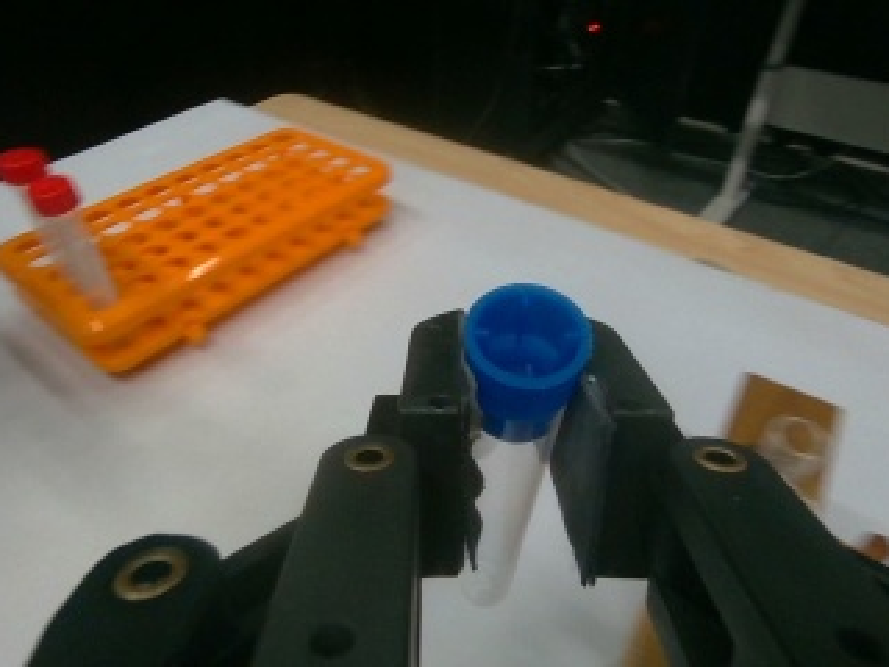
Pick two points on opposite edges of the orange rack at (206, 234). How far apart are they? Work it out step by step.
Physical size ~ 23.8 cm
Edges: (42, 316), (388, 172)
Apparent size = sqrt((388 - 42)**2 + (316 - 172)**2) = 375 px
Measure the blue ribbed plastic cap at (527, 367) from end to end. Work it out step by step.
Physical size ~ 2.3 cm
Edges: (527, 284), (527, 437)
Apparent size = 437 - 284 = 153 px
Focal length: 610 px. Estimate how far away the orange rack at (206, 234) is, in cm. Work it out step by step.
Distance from the camera = focal length * physical size / apparent size = 610 * 23.8 / 375 = 38.7 cm
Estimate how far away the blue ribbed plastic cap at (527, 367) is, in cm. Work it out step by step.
Distance from the camera = focal length * physical size / apparent size = 610 * 2.3 / 153 = 9.2 cm
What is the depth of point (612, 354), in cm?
9.0
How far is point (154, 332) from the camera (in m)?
0.352
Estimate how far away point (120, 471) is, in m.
0.304
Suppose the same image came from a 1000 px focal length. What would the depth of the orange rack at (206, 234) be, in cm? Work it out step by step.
Distance from the camera = focal length * physical size / apparent size = 1000 * 23.8 / 375 = 63.5 cm
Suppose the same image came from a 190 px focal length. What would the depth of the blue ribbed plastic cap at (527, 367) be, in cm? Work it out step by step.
Distance from the camera = focal length * physical size / apparent size = 190 * 2.3 / 153 = 2.9 cm
